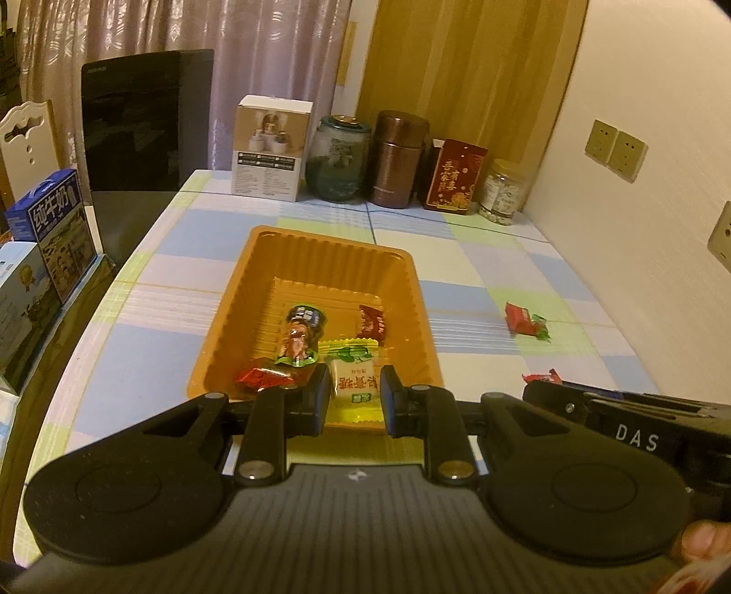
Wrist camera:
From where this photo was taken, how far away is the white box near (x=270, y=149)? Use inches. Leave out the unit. 22.4
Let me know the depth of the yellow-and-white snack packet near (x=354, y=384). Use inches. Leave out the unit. 5.5
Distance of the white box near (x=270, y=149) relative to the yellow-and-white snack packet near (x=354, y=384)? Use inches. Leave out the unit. 21.3
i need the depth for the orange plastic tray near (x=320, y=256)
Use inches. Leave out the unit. 17.5
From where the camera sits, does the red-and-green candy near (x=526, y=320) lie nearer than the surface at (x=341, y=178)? Yes.
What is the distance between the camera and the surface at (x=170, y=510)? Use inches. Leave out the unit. 1.7
